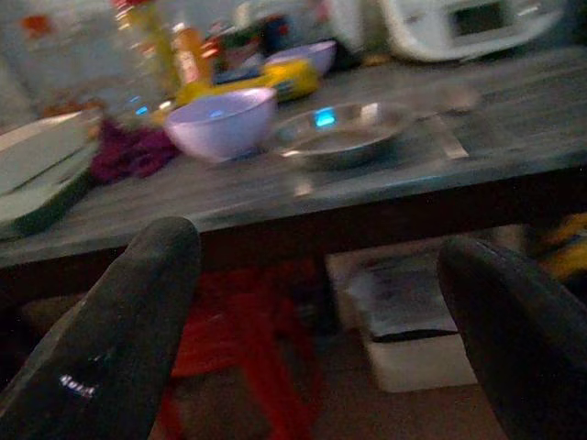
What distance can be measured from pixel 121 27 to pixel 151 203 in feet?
2.114

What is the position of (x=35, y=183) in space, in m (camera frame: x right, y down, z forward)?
(-0.358, -0.048, 0.505)

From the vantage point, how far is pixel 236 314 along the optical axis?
0.633 metres

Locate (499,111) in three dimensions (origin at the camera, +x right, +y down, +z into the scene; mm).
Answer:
(243, -128, 436)

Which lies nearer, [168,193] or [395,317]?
[168,193]

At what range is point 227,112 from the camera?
0.495m

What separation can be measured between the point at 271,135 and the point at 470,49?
0.417 meters

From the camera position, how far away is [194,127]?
0.409m

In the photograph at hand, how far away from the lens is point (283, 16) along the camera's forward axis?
82.0 cm

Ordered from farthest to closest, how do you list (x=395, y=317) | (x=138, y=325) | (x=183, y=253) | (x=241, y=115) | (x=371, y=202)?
(x=395, y=317) → (x=241, y=115) → (x=371, y=202) → (x=183, y=253) → (x=138, y=325)

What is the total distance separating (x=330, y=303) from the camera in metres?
1.034

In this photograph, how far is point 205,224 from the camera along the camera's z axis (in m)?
0.363

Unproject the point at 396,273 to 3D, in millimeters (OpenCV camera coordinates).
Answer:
(251, 136, 915)

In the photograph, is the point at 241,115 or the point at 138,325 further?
the point at 241,115

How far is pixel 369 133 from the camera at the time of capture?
432 millimetres

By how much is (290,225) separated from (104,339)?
0.296 m

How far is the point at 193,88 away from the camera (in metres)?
0.605

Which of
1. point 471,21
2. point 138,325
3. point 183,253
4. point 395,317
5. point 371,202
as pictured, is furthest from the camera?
point 395,317

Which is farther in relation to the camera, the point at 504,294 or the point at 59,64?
the point at 59,64

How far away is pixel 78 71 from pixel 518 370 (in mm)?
1088

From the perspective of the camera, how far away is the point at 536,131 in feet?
1.222

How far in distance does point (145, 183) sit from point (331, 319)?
2.382ft

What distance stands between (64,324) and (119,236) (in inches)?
13.57
